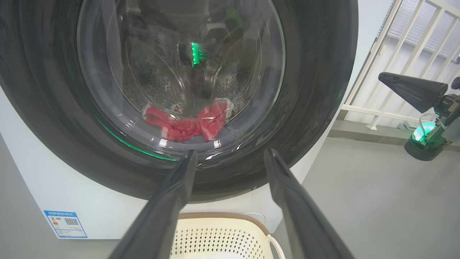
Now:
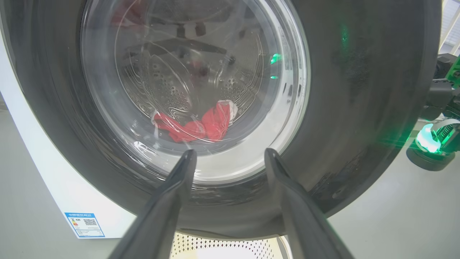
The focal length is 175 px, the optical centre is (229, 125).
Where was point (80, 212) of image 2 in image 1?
[61, 210]
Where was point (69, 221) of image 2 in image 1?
[49, 220]
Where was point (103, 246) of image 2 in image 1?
[86, 248]
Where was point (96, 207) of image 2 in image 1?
[80, 204]
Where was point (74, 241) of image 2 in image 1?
[54, 242]
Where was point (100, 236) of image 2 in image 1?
[82, 237]
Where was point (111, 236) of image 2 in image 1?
[94, 237]
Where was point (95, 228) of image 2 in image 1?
[77, 228]
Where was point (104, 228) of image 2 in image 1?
[86, 228]
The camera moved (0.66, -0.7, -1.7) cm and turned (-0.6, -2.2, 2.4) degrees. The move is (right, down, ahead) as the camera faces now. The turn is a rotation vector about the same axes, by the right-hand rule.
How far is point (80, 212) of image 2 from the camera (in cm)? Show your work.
In image 1: (61, 210)
Lens distortion: too large to triangulate
Depth by eye ≈ 38.7 cm
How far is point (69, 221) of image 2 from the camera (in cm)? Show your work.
In image 1: (49, 220)
Lens distortion: too large to triangulate
Depth by eye ≈ 40.1 cm
